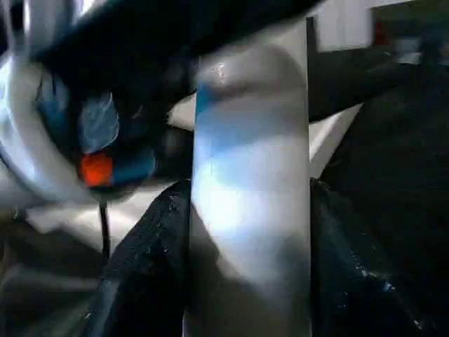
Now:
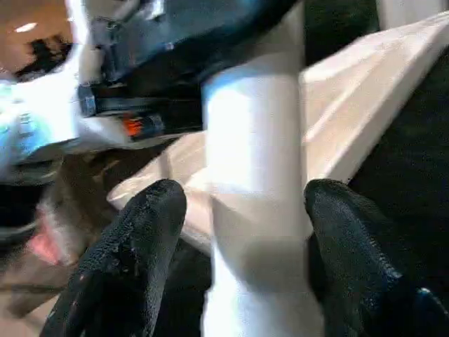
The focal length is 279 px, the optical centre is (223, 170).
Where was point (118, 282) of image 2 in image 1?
on the gripper
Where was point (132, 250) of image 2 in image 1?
on the gripper
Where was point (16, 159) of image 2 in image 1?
out of view
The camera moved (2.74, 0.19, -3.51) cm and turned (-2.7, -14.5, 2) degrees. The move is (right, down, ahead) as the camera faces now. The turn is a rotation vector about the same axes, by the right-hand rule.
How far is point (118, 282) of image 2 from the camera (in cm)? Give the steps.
Match in image 1: it moves with the camera, so can't triangulate
Depth by eye ≈ 6.0 cm
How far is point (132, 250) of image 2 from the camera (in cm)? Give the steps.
Match in image 1: it moves with the camera, so can't triangulate
Depth by eye ≈ 6.6 cm
